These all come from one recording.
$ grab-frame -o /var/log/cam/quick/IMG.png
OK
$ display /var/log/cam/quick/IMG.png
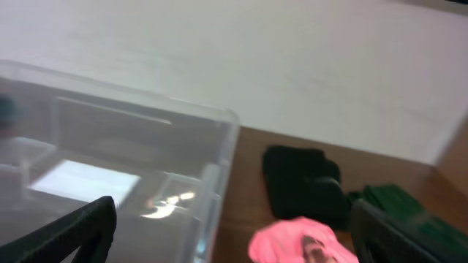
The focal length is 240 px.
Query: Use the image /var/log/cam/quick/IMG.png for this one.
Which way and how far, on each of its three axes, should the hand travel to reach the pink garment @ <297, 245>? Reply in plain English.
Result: The end effector reaches the pink garment @ <297, 245> with its fingertips after moving 7.2 cm right, 15.5 cm down and 11.6 cm forward.
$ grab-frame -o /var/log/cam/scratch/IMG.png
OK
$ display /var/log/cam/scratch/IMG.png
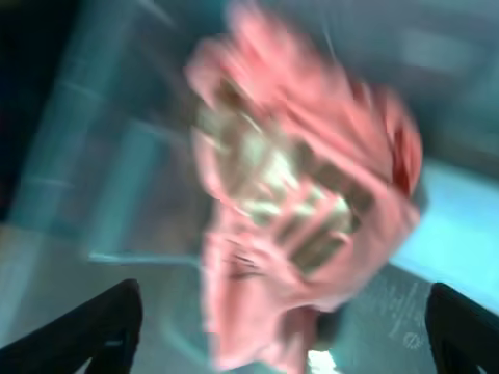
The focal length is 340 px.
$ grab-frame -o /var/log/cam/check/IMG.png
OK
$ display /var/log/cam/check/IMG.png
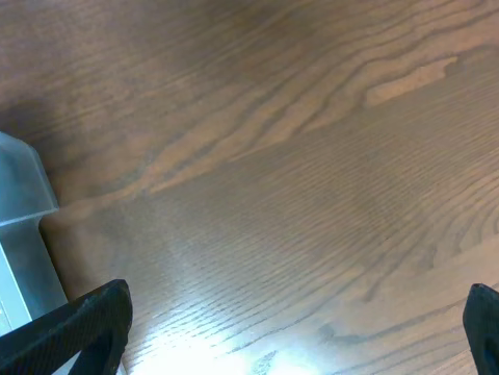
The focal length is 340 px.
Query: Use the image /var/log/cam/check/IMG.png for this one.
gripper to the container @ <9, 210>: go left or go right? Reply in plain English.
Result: Horizontally, the container @ <9, 210> is offset from the gripper to the left.
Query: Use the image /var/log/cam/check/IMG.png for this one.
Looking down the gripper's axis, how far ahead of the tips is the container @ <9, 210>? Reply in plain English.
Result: The forward distance from the fingertips along the tool axis to the container @ <9, 210> is 11.4 cm.
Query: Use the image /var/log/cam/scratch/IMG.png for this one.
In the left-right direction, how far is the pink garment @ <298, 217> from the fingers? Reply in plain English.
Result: The sideways correction needed to align the end effector with the pink garment @ <298, 217> is 0.8 cm right.
